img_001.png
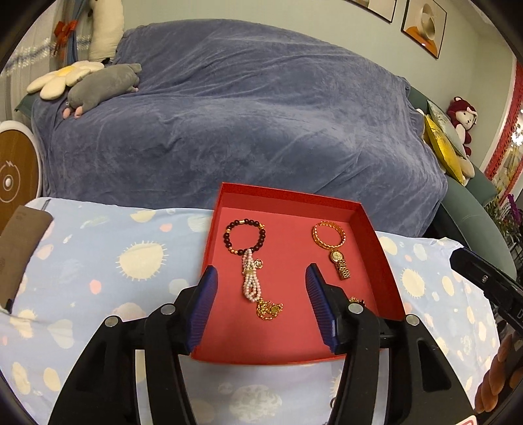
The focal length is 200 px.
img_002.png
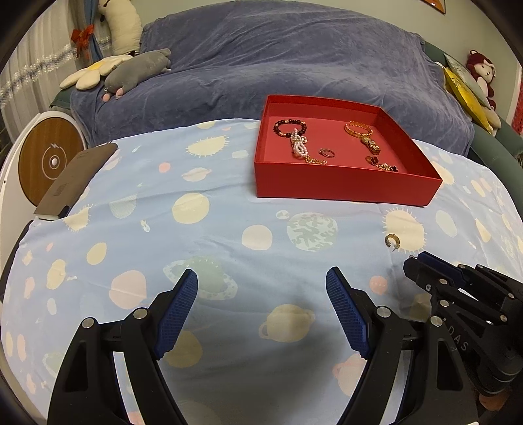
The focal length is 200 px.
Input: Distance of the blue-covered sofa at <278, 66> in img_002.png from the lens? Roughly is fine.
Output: 0.73 meters
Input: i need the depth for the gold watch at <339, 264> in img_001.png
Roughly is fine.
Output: 0.27 meters
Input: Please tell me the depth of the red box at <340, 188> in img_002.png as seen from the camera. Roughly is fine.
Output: 0.21 meters
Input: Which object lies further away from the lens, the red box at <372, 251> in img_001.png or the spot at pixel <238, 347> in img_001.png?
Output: the red box at <372, 251> in img_001.png
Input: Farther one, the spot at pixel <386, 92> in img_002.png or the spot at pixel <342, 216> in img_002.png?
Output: the spot at pixel <386, 92> in img_002.png
